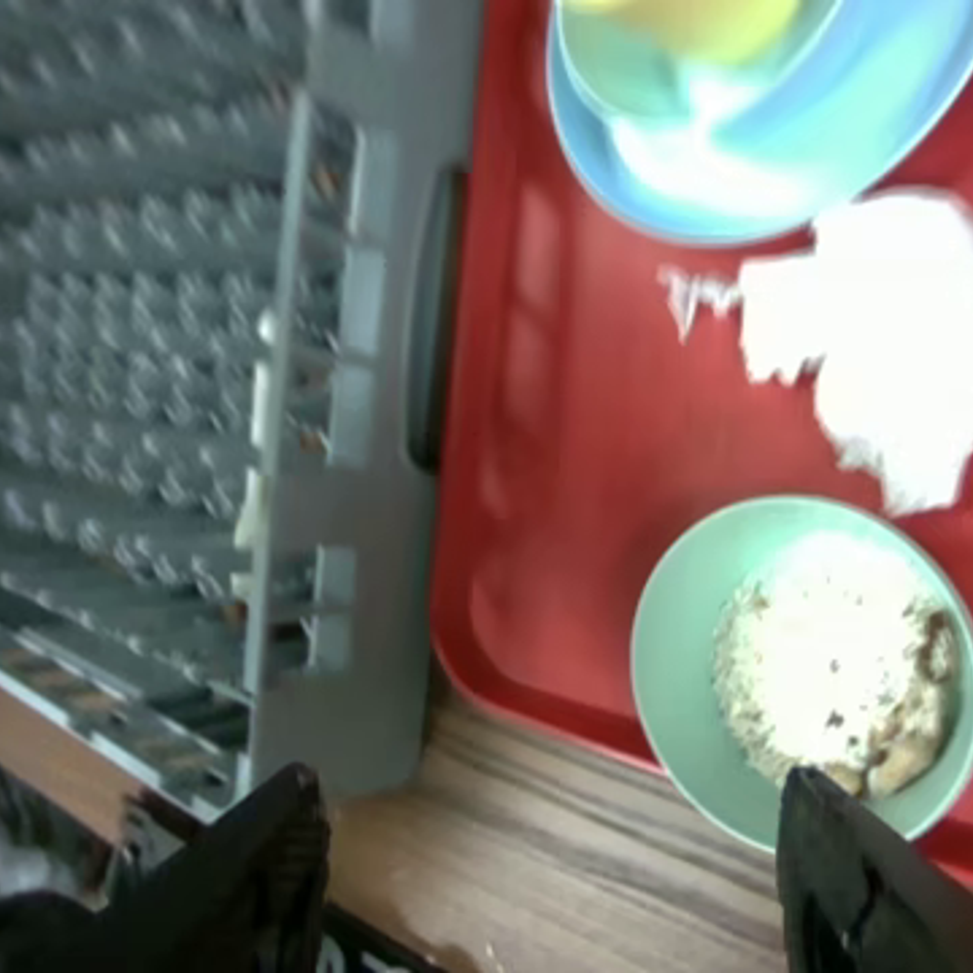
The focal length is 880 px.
The gripper-frame vertical offset from the gripper line to the blue plate seen at <839, 144> comes out to 2 inches up.
The bowl seen at <736, 541> lies roughly 9 inches from the fingertips.
Moving straight along its axis, the tool tip reaches the level of the blue plate seen at <839, 144> after 11 inches.
In the left-right direction, the blue plate seen at <839, 144> is displaced from the claw by 4 inches to the right.
